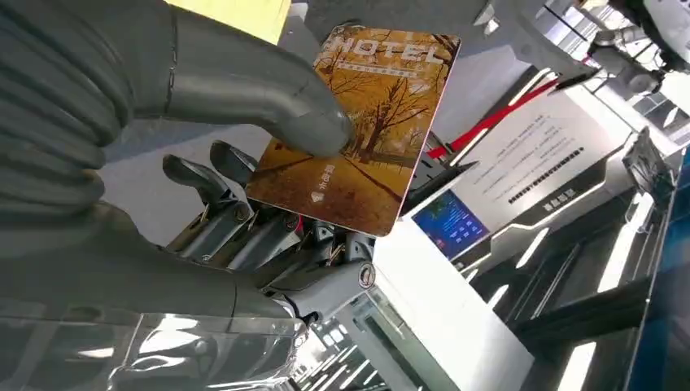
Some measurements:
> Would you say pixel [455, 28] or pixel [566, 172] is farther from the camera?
Pixel [566, 172]
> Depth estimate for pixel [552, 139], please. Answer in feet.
Around 19.5 ft
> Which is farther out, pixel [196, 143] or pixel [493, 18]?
Pixel [493, 18]
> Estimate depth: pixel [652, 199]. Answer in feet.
Around 12.1 ft
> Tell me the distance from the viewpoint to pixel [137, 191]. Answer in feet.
Around 5.9 ft
